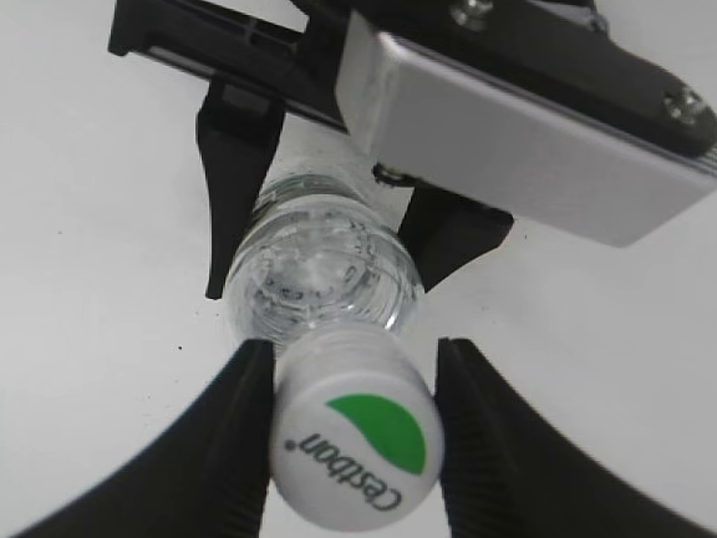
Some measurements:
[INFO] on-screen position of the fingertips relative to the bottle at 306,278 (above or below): Below
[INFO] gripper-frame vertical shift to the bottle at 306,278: 0.2cm up
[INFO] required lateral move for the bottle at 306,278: Left
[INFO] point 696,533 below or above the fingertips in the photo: Below
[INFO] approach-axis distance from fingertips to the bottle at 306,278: 4.6cm
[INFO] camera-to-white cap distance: 10.0cm
